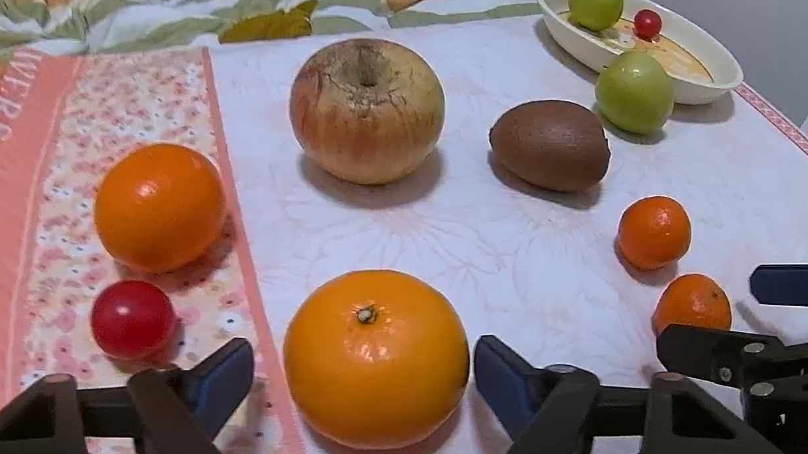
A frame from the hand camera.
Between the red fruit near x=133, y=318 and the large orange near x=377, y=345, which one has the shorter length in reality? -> The red fruit.
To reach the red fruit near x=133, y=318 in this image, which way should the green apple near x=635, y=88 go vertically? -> Down.
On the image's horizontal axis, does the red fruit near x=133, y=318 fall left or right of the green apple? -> Left.
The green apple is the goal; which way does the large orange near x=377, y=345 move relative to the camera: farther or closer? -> Farther.
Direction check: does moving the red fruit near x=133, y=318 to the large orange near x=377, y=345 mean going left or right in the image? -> Right.
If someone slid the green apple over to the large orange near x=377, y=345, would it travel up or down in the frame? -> Down.
